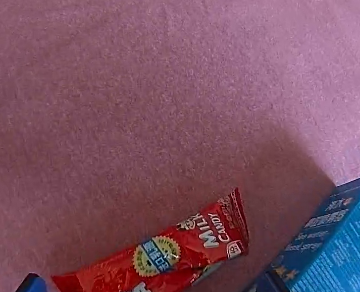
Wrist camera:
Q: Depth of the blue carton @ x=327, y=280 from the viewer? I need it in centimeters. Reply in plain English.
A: Measured from the camera, the blue carton @ x=327, y=280 is 13 centimeters away.
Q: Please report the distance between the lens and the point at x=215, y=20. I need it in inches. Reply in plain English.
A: Along the camera's viewing axis, the point at x=215, y=20 is 9 inches out.
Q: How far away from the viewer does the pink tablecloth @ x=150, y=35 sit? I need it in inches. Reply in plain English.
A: Seen from the camera, the pink tablecloth @ x=150, y=35 lies at a depth of 8 inches.
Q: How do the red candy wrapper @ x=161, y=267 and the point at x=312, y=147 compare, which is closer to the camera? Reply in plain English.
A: Between the red candy wrapper @ x=161, y=267 and the point at x=312, y=147, the lens is nearest to the red candy wrapper @ x=161, y=267.
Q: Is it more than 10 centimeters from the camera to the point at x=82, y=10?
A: Yes.
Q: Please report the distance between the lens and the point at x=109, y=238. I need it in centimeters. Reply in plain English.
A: Along the camera's viewing axis, the point at x=109, y=238 is 16 centimeters out.
